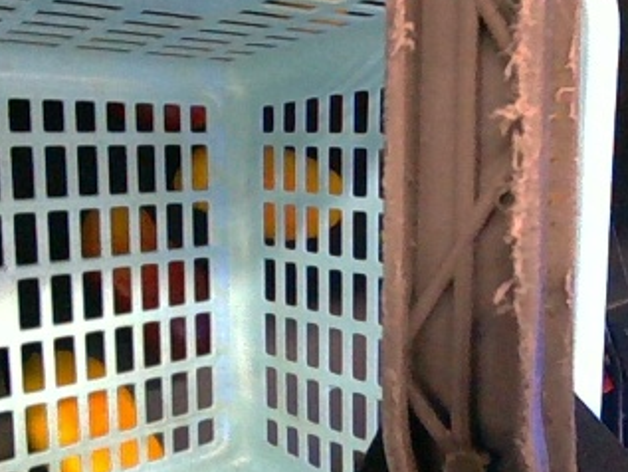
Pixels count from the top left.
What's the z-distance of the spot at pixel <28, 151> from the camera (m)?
The camera is 0.341 m from the spot at pixel <28, 151>.
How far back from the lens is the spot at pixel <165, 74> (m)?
I'd estimate 0.354 m.
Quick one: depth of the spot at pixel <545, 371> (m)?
Roughly 0.068 m from the viewpoint.
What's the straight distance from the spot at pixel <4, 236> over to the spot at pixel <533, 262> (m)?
Close to 0.300 m.
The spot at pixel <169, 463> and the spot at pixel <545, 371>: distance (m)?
Somewhere around 0.331 m.
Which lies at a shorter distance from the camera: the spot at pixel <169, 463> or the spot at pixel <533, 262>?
Pretty sure it's the spot at pixel <533, 262>.
